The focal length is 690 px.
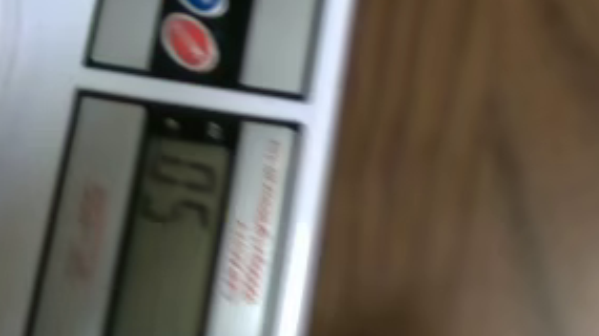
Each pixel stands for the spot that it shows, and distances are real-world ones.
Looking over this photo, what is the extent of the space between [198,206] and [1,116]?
5.3 centimetres

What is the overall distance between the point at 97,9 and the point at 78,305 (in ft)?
0.24

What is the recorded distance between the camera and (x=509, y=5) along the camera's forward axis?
0.18m

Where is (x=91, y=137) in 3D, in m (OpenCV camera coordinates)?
(-0.050, -0.007, 0.171)

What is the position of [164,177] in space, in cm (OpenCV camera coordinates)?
(-3.2, 0.2, 16.9)

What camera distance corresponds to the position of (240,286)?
163 millimetres

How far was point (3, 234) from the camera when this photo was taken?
0.548 ft

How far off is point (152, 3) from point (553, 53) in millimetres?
106

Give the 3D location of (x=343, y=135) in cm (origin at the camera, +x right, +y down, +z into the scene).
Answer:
(1.2, -0.9, 18.4)

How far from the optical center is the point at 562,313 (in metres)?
0.17

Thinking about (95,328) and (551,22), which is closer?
(95,328)

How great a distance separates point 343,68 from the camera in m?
0.19

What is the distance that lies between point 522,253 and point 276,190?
0.213 ft

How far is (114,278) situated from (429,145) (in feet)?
0.28

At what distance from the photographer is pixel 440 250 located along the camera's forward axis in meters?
0.17

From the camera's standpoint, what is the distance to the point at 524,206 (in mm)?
173

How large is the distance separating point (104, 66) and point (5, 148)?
0.03 metres

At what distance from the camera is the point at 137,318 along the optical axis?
0.16 m

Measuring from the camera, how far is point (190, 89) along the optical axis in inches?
6.80

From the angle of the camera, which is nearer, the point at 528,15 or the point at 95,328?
the point at 95,328
